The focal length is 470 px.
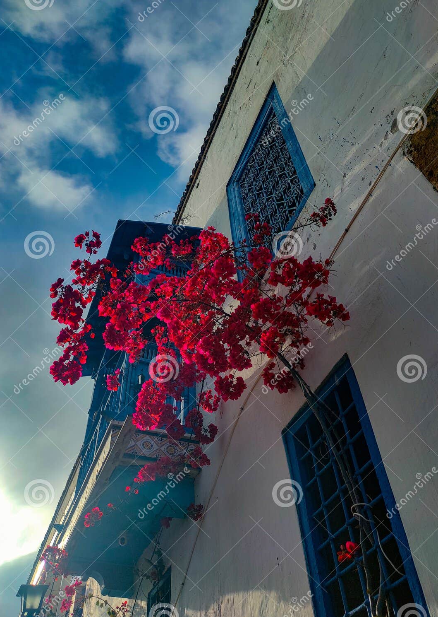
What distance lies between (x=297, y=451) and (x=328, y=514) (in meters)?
0.70

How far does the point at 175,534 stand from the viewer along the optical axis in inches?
247

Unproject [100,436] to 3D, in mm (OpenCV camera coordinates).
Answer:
(-2024, 2177, 7941)

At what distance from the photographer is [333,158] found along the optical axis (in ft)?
15.8

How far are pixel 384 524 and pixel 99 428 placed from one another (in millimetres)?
6052

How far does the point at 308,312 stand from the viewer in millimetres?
3602

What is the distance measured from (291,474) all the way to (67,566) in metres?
4.42

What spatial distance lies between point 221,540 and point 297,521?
5.06 feet

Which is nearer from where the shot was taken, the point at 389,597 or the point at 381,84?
the point at 389,597

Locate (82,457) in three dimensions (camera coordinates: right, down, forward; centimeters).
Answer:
(-319, 348, 1085)

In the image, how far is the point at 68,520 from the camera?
7.89m

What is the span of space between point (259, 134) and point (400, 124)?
3.85 metres

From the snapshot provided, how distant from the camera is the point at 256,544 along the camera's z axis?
13.9ft

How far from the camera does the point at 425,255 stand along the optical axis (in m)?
3.13

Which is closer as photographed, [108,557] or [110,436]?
[110,436]

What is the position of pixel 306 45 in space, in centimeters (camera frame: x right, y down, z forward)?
(113, -341, 609)

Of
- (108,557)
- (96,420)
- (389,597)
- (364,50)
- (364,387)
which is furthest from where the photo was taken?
(96,420)

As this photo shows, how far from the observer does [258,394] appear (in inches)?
202

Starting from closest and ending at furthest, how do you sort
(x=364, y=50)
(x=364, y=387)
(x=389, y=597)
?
1. (x=389, y=597)
2. (x=364, y=387)
3. (x=364, y=50)

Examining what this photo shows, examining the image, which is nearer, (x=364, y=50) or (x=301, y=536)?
(x=301, y=536)

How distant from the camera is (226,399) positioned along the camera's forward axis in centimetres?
503

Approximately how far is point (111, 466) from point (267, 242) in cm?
341

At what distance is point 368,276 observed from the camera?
12.1 ft
